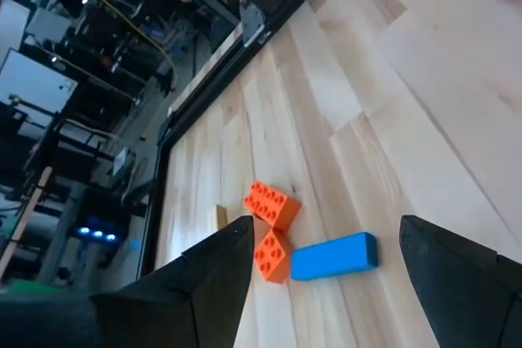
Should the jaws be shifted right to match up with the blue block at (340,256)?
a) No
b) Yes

b)

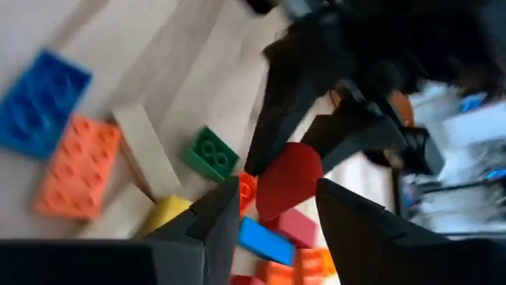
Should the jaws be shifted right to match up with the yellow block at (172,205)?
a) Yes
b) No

b)

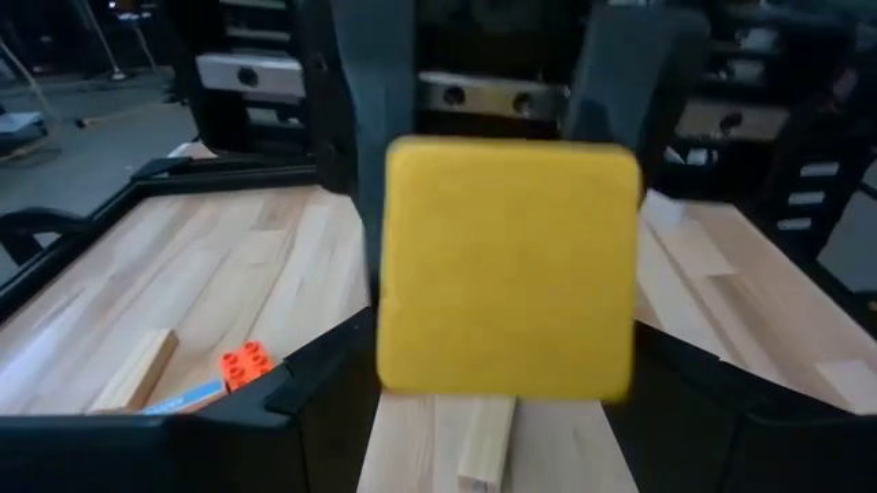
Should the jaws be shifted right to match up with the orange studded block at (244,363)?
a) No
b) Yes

a)

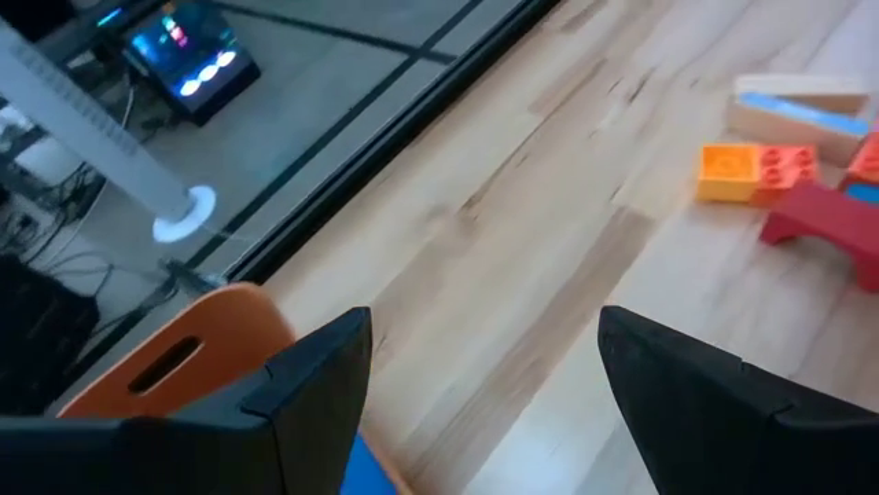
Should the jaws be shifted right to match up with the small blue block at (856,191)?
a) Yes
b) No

a)

